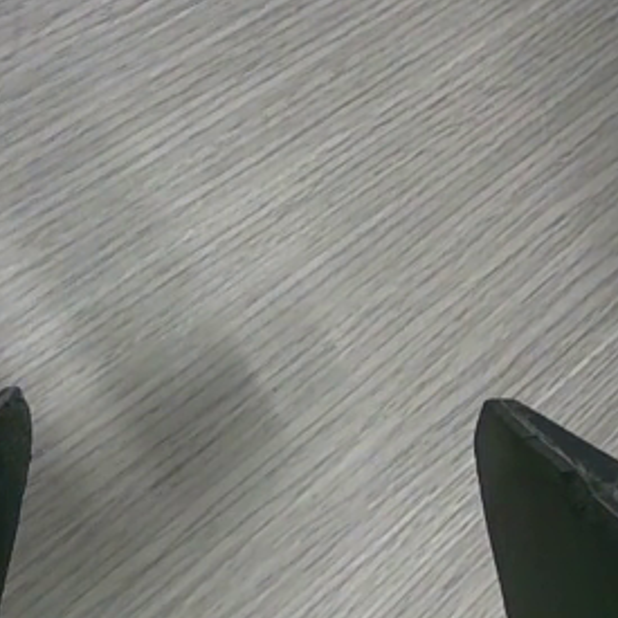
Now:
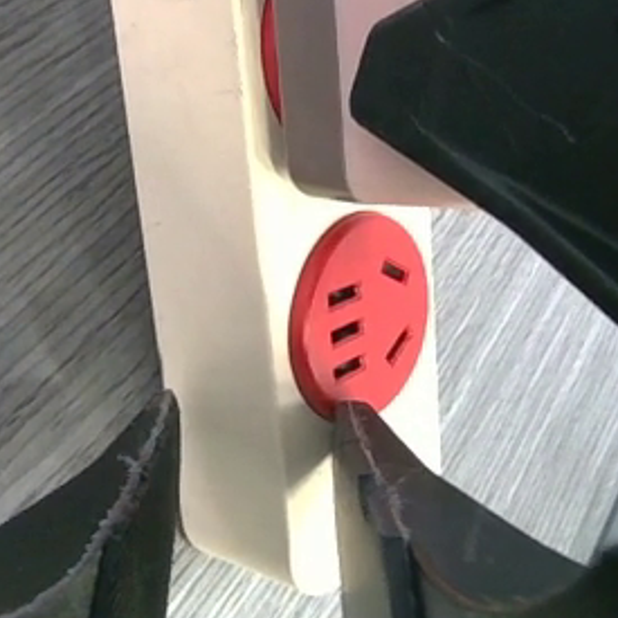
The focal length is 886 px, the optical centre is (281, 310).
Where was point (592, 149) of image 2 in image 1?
out of view
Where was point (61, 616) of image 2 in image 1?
on the gripper
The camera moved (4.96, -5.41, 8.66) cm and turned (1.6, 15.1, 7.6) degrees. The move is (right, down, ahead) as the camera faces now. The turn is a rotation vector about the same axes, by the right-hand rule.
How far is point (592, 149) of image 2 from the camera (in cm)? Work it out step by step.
In image 1: out of view, so can't triangulate
Depth by eye: about 8.4 cm
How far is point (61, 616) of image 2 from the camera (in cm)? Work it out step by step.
In image 1: it moves with the camera, so can't triangulate
Depth by eye: about 6.2 cm
